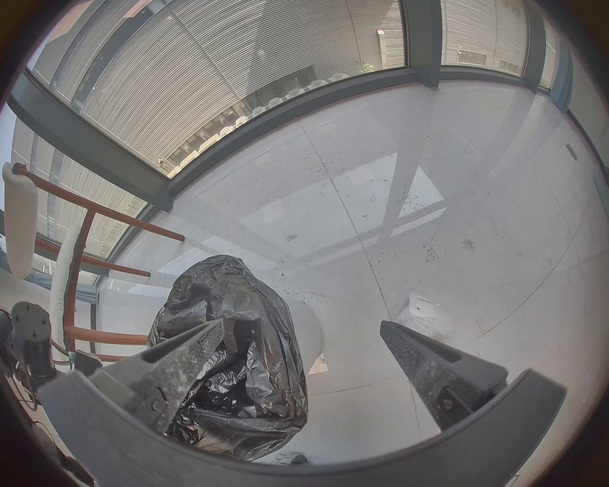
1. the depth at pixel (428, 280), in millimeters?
304 mm
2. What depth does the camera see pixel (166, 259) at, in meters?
0.615 m
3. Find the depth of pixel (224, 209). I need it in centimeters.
56.0 cm
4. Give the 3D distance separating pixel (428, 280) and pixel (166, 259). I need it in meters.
0.949 m
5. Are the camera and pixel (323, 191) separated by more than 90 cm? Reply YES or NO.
NO
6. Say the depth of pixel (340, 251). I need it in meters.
0.389 m
